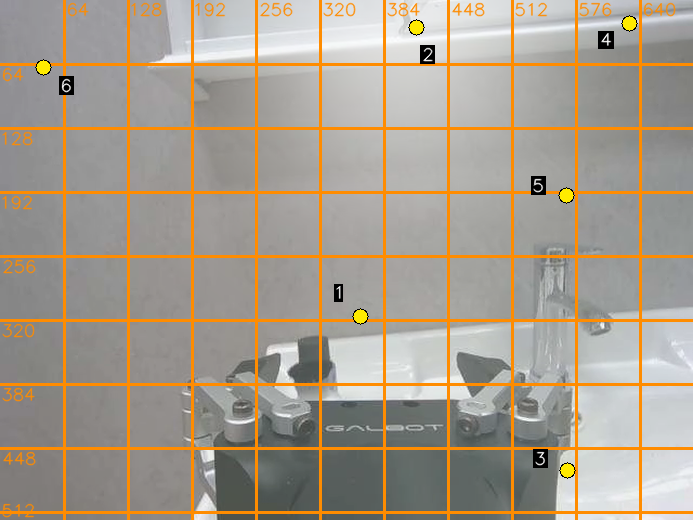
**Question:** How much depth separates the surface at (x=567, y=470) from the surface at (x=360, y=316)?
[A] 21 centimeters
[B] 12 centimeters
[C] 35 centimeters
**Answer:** B

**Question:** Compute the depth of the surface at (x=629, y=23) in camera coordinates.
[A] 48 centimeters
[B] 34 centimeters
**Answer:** A

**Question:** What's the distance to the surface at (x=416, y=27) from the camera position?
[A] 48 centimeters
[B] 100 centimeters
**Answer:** A

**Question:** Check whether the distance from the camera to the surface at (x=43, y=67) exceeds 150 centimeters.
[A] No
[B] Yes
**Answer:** A

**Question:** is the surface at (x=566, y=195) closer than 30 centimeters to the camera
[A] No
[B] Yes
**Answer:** A

